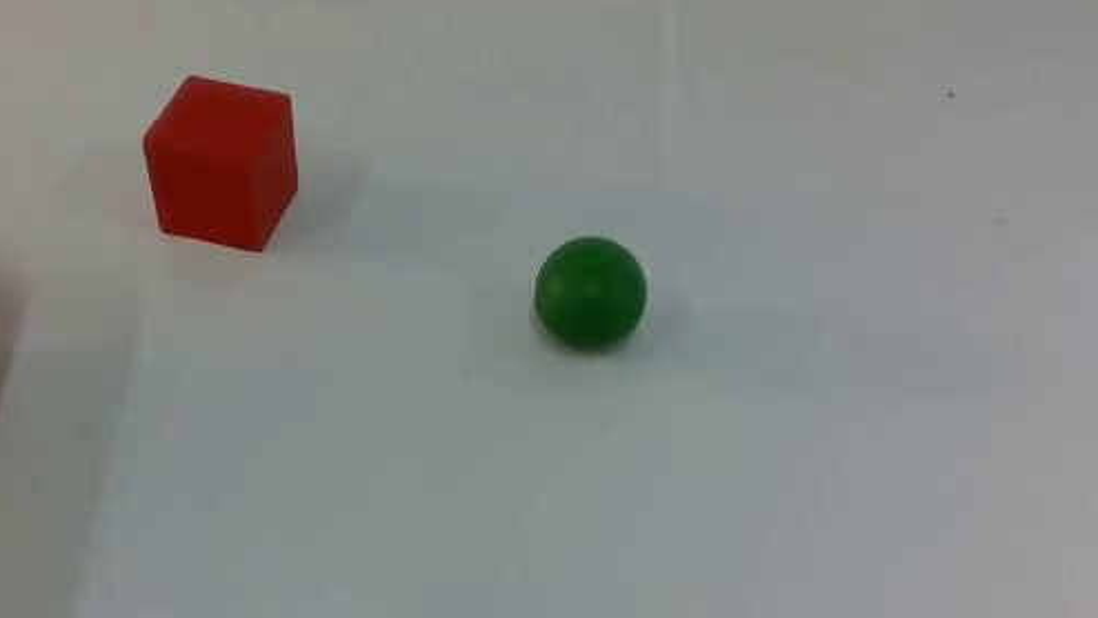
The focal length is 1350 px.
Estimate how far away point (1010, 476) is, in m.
0.490
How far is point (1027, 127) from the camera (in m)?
0.625
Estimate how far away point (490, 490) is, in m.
0.492
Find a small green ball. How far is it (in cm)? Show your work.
Pixel: (587, 294)
Edge pixels: (590, 236), (590, 352)
Size in pixels = 352 - 236 = 116 px
Physical size ≈ 4.4 cm
Depth = focal length × physical size / size in pixels = 1350 × 4.4 / 116 = 51.2 cm
